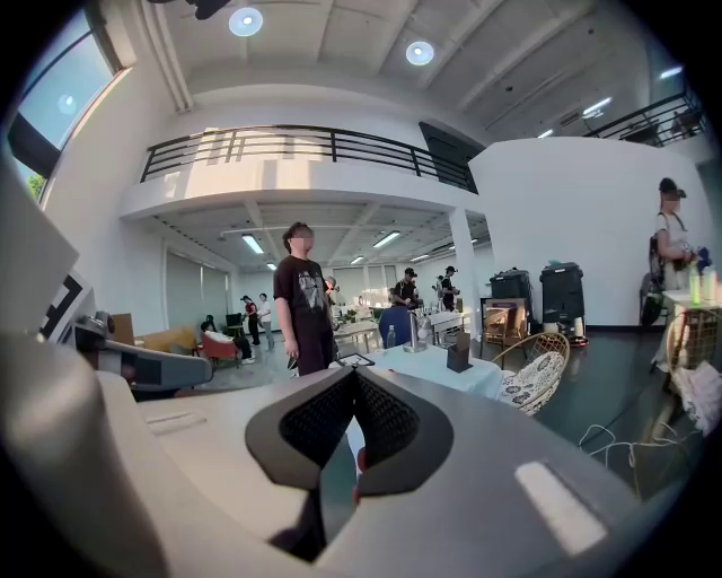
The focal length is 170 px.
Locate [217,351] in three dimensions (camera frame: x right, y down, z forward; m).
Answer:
(-2.935, 1.362, 2.795)

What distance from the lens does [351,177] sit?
201.5 cm

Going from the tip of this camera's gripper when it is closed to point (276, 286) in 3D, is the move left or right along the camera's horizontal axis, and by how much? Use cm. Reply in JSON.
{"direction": "left", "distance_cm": 56.2}

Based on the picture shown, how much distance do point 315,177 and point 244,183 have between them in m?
0.862

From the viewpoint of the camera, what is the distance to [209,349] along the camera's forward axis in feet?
8.857

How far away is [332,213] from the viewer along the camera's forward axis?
9.995ft

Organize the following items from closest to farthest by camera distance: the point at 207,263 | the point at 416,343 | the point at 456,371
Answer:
1. the point at 456,371
2. the point at 416,343
3. the point at 207,263

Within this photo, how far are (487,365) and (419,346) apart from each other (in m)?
0.424

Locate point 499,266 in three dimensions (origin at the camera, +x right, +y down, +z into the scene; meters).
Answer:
(2.633, -0.354, 2.684)

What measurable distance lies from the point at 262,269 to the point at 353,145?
458.3 cm

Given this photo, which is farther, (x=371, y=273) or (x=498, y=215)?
(x=371, y=273)

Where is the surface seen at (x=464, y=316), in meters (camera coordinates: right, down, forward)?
(1.739, 0.514, 2.553)

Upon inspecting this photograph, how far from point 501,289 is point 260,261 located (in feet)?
20.079

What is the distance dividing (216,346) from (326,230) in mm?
3509

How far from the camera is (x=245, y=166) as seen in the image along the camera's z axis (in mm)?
1607

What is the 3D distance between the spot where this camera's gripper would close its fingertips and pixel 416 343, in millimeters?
1000

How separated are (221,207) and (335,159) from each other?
1.935 meters

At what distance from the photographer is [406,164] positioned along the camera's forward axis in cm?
253.9

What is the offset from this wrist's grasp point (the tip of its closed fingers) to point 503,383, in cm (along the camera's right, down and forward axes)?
(61.1, 35.6, 42.4)

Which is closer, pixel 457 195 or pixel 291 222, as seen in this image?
pixel 457 195

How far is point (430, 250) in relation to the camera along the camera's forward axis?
5.042 meters

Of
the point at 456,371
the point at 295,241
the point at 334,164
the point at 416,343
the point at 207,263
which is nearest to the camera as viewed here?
the point at 456,371

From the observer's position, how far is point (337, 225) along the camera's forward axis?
3.317m

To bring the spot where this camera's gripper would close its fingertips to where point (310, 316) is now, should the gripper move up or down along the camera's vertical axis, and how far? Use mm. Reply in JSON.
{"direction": "down", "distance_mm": 160}

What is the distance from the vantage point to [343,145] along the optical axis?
2.195m

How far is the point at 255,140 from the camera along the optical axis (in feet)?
5.915

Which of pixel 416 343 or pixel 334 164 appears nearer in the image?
pixel 416 343
